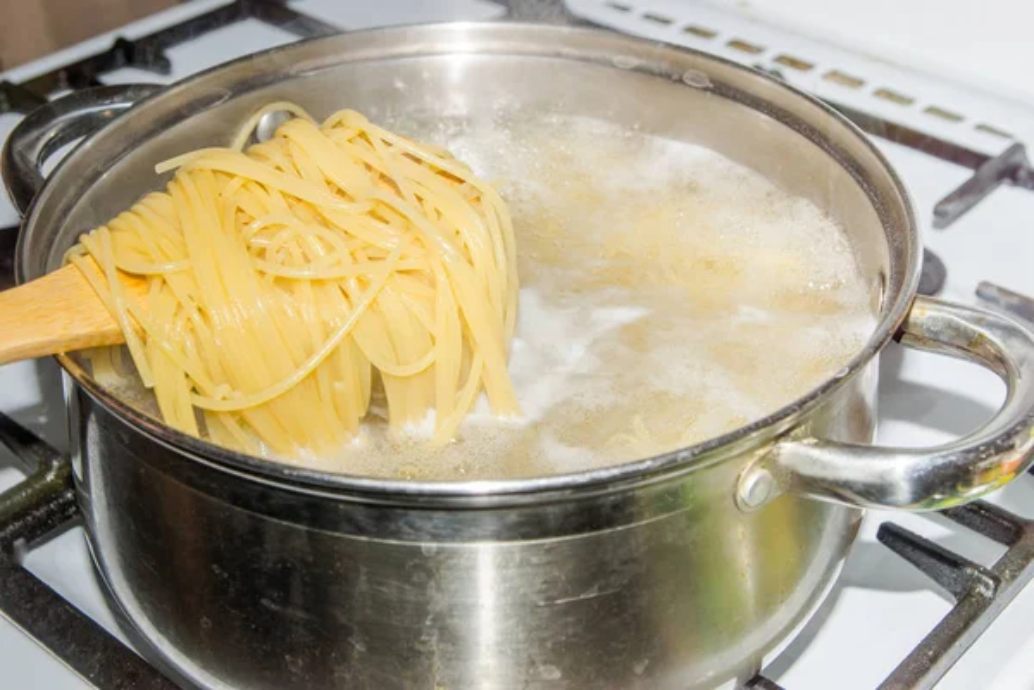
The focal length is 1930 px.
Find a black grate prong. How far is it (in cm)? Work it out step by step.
Location: (938, 561)
Endpoints: (878, 530), (993, 592)
Span in pixels = sqrt((993 - 878)^2 + (592 - 530)^2) = 131 px
Real span ≈ 3.9 cm
Distance from the camera = focal length * real span / span in pixels = 1930 * 3.9 / 131 = 57.5 cm
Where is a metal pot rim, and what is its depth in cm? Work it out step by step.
Location: (526, 485)
Endpoints: (64, 368), (912, 216)
Span in pixels = sqrt((912 - 64)^2 + (368 - 216)^2) = 862 px
Real span ≈ 20.7 cm
Distance from the camera = focal length * real span / span in pixels = 1930 * 20.7 / 862 = 46.3 cm
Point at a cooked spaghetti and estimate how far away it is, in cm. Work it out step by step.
Location: (312, 287)
Endpoints: (92, 283), (516, 287)
Span in pixels = sqrt((516 - 92)^2 + (287 - 283)^2) = 424 px
Real span ≈ 12.7 cm
Distance from the camera = focal length * real span / span in pixels = 1930 * 12.7 / 424 = 57.8 cm
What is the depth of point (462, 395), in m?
0.579
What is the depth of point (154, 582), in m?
0.512
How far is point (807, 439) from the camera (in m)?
0.490
